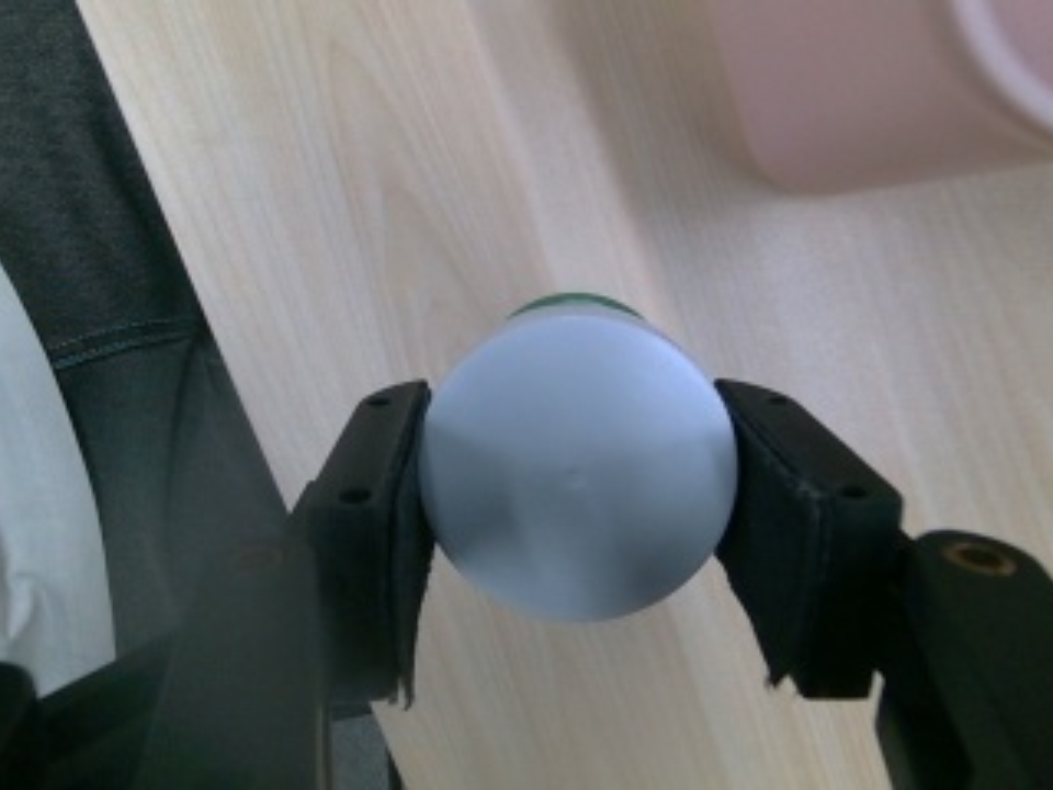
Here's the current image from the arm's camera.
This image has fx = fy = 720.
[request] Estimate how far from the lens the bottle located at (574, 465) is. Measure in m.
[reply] around 0.087 m
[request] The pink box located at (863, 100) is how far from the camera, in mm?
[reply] around 111 mm
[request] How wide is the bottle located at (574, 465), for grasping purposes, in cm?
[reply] around 3.8 cm
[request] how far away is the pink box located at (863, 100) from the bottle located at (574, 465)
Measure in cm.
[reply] around 7.7 cm
